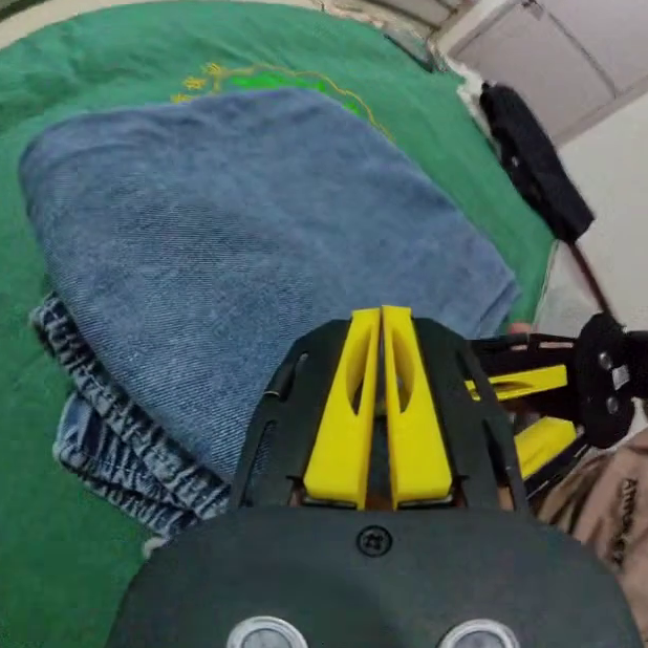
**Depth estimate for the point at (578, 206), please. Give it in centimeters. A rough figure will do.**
55 cm or so.

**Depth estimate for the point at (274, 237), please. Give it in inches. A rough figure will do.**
8 in from the camera.

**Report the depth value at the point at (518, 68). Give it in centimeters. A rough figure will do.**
It's about 125 cm away.

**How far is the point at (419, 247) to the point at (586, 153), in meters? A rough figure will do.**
Just about 2.27 m.

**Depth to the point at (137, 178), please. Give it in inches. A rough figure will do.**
6 in or so.

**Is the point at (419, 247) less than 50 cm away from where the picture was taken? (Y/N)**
Y.

